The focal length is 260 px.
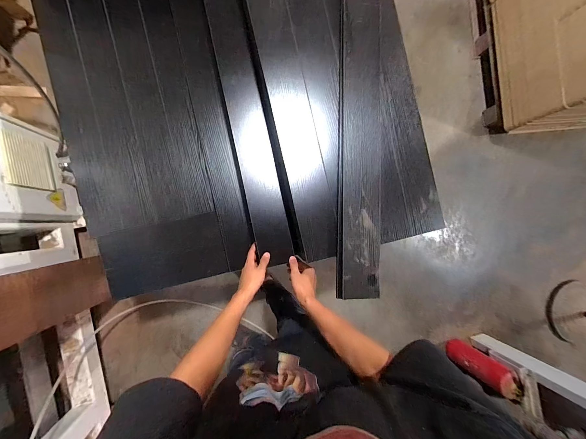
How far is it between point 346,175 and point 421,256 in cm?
114.3

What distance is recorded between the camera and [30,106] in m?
1.286

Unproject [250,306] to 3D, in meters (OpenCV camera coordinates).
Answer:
(-0.230, 0.471, 1.392)

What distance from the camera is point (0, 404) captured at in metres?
1.049

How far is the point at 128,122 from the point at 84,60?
21.5 cm

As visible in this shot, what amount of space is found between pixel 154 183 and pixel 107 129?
0.689 feet

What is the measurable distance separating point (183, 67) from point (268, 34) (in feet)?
1.041

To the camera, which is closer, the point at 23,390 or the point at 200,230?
the point at 200,230

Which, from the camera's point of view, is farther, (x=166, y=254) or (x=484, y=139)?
(x=484, y=139)

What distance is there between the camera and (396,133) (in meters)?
0.696

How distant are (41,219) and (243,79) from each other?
1.047 metres

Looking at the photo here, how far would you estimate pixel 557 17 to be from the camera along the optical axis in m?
1.180

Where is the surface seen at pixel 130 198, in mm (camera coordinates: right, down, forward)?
(-502, -66, 799)

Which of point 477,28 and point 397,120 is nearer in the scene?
point 397,120

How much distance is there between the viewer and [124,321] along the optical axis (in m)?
1.309

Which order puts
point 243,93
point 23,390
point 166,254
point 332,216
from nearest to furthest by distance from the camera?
1. point 332,216
2. point 243,93
3. point 166,254
4. point 23,390

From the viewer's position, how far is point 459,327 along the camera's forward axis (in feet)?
5.087

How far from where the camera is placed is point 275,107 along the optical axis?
653 mm

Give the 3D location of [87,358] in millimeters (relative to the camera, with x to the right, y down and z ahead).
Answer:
(-929, 632, 1168)

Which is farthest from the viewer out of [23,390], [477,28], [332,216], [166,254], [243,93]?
[477,28]

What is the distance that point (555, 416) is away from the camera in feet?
3.540

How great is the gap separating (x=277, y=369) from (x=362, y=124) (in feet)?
1.921

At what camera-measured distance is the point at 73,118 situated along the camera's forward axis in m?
0.779
